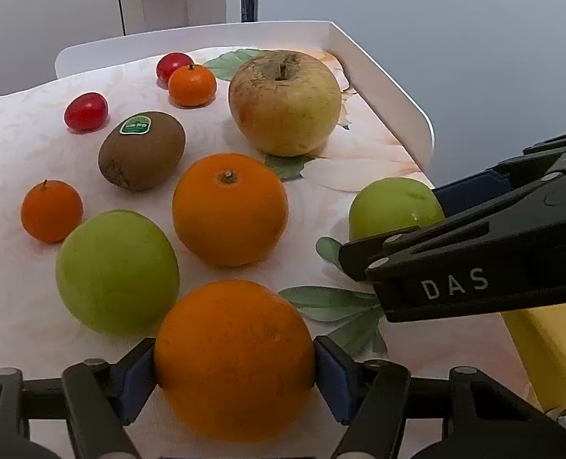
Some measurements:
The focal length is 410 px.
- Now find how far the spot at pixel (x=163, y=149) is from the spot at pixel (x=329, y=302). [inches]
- About 5.0in
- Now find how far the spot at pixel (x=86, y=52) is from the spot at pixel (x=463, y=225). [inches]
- About 14.0in
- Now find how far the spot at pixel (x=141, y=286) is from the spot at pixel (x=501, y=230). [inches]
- About 5.1in
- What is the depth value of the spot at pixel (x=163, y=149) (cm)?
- About 22.7cm
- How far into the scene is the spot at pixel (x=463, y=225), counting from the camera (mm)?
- About 115mm
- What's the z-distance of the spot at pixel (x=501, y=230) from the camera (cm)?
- About 8.9cm
